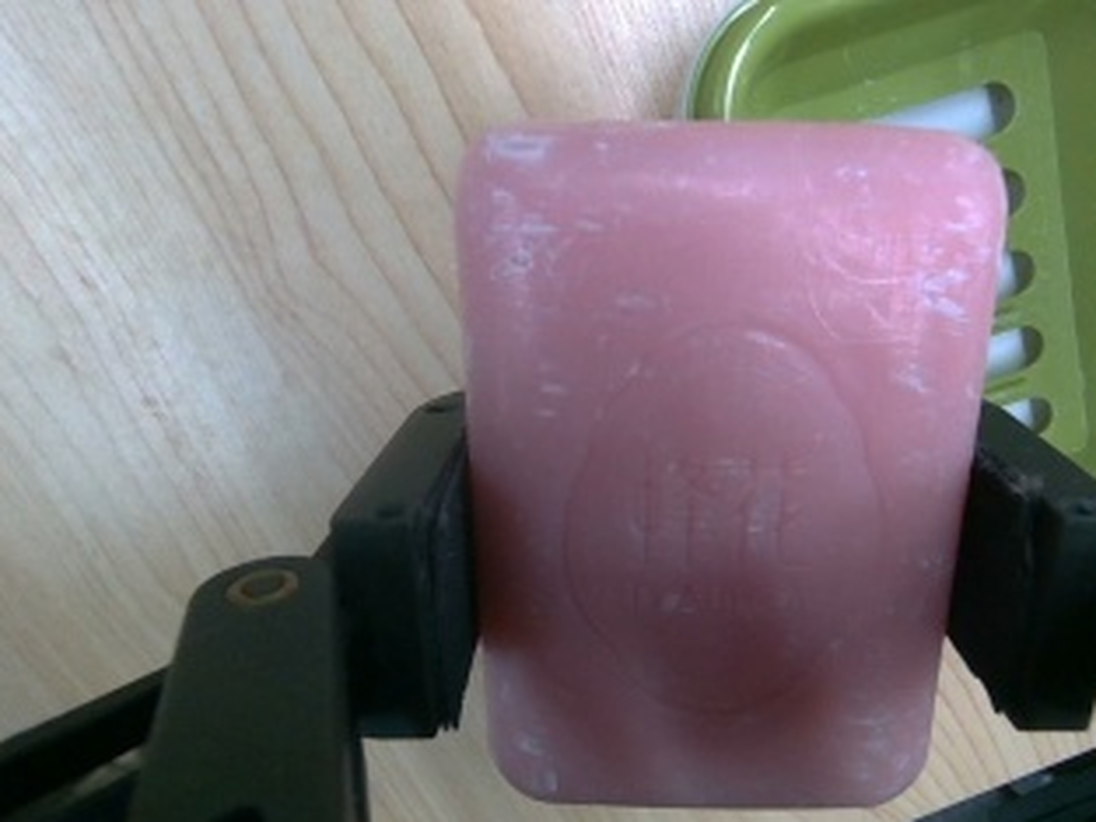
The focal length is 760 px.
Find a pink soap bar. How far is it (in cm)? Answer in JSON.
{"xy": [726, 274], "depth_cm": 7.0}
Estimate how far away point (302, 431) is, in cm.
16.9
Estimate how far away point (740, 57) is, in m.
0.119
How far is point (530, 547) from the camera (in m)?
0.079
